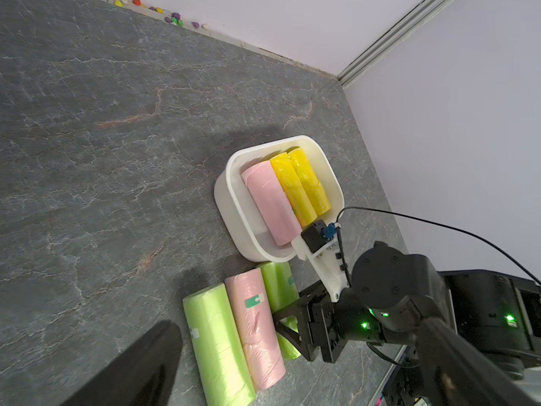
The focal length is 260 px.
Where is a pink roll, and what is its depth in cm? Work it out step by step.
Location: (244, 285)
Edge pixels: (238, 334), (273, 325)
Span in pixels = sqrt((273 - 238)^2 + (334 - 325)^2) = 36 px
Actual span ≈ 4.6 cm
Depth = focal length * actual span / span in pixels = 260 * 4.6 / 36 = 33.2 cm
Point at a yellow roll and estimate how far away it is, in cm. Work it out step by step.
Location: (309, 182)
Edge pixels: (293, 149), (325, 211)
Span in pixels = sqrt((325 - 293)^2 + (211 - 149)^2) = 70 px
Actual span ≈ 11.8 cm
Depth = focal length * actual span / span in pixels = 260 * 11.8 / 70 = 43.8 cm
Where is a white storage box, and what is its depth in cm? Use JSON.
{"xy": [249, 232], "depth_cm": 34.8}
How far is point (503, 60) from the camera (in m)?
0.633
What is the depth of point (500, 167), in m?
0.651
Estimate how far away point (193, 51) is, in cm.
45.9
